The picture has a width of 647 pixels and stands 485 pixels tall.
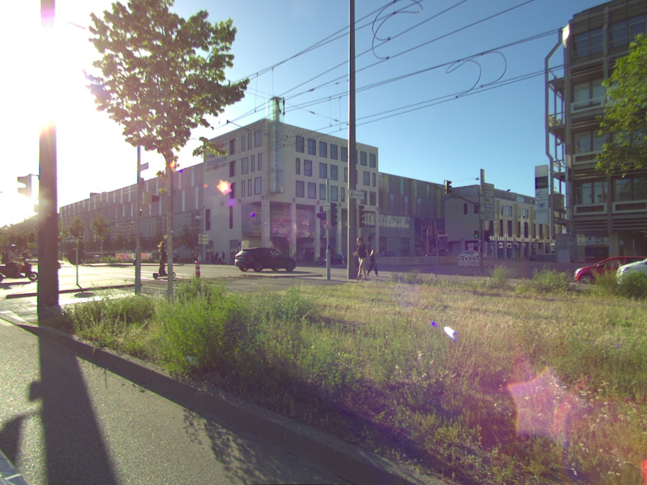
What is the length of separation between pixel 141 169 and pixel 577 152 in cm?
3566

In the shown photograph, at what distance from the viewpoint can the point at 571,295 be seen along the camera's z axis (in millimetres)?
11883

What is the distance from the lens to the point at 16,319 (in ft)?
26.2

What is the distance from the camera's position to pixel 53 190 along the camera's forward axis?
9.94 metres

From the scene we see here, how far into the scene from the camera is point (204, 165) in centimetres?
7078

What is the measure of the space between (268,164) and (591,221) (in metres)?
40.9

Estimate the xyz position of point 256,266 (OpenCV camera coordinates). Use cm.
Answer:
(-460, 157, 2712)

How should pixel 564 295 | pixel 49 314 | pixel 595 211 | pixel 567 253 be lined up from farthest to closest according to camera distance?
pixel 567 253 → pixel 595 211 → pixel 564 295 → pixel 49 314

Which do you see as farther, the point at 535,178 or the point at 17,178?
the point at 535,178

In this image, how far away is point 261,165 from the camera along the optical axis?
5970 cm

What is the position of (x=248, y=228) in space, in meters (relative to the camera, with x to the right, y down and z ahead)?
(-11.63, -2.05, 61.77)

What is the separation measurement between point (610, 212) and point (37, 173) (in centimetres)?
3660

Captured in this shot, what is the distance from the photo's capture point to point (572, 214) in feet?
110

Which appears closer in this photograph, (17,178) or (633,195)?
(17,178)

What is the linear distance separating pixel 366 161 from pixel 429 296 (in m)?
65.8

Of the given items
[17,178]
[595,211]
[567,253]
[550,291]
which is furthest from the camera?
[567,253]

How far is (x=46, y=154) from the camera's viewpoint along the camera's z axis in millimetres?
9820

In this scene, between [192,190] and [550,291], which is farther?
[192,190]

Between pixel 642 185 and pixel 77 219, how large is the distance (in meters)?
65.3

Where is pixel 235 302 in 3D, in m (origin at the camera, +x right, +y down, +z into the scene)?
(-2.01, 1.32, 9.03)

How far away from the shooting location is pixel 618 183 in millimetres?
32983

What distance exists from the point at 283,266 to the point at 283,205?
34.1 m

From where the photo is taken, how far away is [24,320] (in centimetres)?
794
